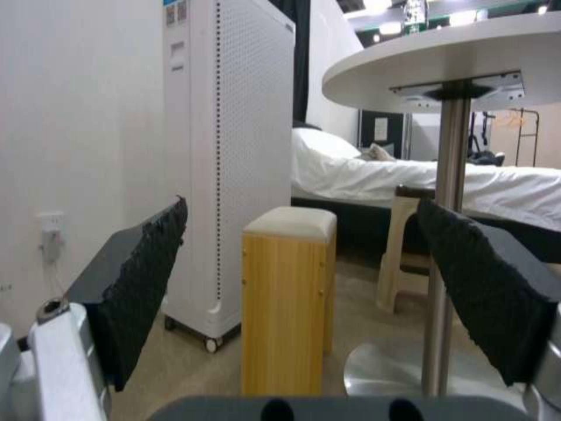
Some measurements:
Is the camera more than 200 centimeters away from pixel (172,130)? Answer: no
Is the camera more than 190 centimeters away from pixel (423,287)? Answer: no
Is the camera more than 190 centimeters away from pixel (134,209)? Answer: no
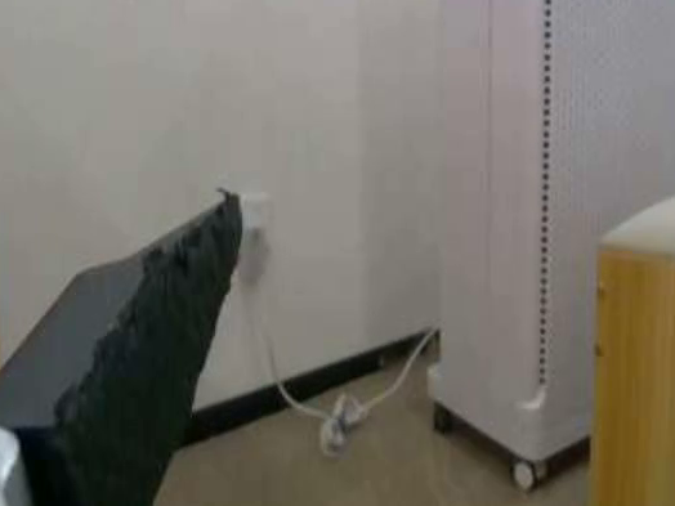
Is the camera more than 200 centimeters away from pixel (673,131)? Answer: no
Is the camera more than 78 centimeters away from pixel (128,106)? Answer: yes
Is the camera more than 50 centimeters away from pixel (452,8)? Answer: yes
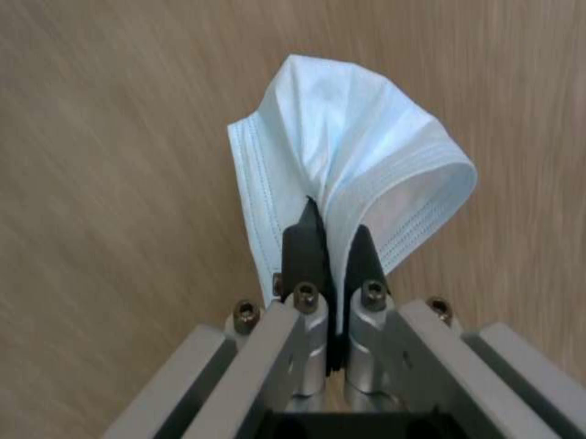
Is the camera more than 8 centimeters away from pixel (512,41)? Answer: yes
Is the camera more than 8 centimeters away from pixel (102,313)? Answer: yes
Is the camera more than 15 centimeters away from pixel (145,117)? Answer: yes
